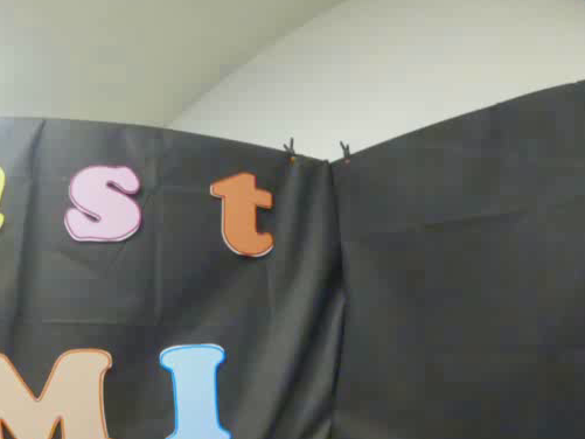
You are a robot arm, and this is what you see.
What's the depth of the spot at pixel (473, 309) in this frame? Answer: approximately 29.1 in
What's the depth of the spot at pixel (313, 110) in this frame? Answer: approximately 51.0 in
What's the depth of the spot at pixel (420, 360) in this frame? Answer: approximately 30.9 in
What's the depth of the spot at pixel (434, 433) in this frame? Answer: approximately 26.7 in
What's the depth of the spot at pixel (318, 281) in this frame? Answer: approximately 39.4 in
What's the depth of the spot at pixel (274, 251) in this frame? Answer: approximately 40.4 in
